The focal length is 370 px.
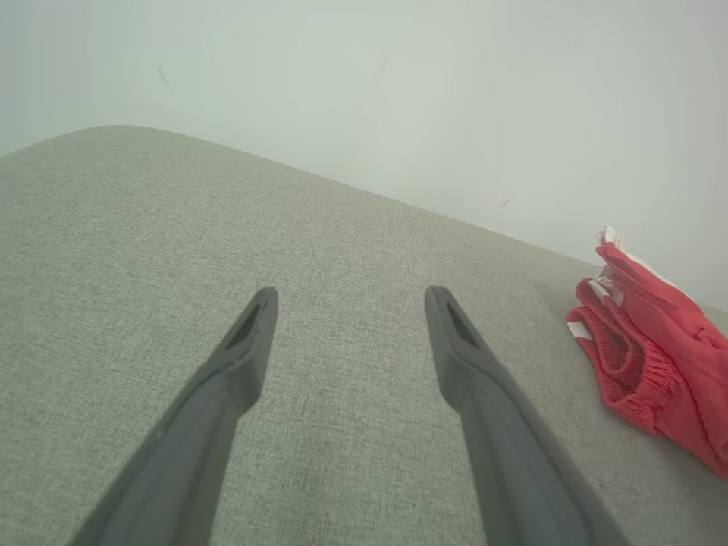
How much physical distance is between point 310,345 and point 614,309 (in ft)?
0.731

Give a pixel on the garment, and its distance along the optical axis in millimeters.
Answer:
(673,365), 232 millimeters

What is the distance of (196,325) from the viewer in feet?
0.672

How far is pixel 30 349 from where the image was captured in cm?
16.7

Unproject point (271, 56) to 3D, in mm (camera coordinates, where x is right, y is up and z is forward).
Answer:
(-136, 320, 540)

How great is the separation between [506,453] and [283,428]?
13.8cm

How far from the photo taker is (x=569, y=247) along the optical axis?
0.675 metres

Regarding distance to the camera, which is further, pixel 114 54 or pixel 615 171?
pixel 615 171

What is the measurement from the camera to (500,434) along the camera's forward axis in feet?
0.214

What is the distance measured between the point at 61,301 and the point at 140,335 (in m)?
0.052

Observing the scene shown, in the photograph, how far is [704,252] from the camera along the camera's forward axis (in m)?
0.664

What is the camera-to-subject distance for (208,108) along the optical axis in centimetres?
57.6

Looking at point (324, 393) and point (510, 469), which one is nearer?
point (510, 469)

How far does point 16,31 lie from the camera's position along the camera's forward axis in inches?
20.28

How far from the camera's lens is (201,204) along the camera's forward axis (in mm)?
303

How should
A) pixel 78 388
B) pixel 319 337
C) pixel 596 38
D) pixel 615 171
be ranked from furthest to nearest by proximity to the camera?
1. pixel 615 171
2. pixel 596 38
3. pixel 319 337
4. pixel 78 388

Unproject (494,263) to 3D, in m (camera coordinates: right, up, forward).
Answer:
(0.131, 0.009, 0.373)

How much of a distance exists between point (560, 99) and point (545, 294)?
36.9cm
